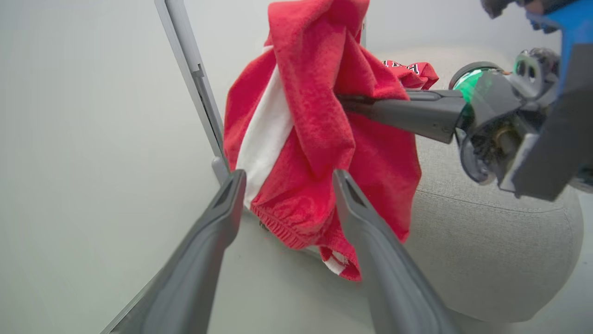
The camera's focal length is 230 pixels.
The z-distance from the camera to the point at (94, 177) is 17.1 in.
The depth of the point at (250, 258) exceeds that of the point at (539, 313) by 9.6 in.
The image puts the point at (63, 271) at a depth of 16.0 in.
